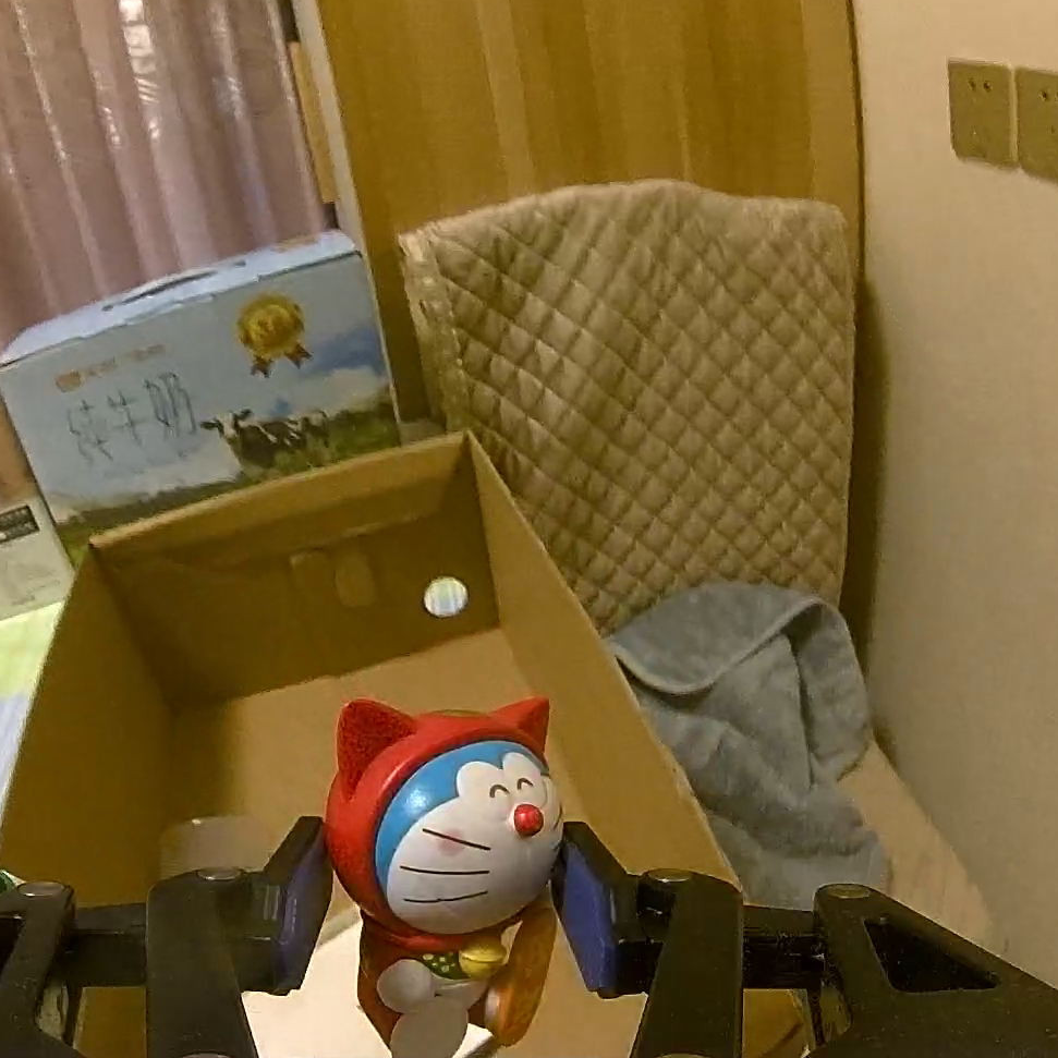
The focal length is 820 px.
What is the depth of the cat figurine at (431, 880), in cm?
13.0
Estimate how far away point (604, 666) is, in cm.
26.8
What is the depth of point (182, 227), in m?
1.276
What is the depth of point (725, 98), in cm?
59.1
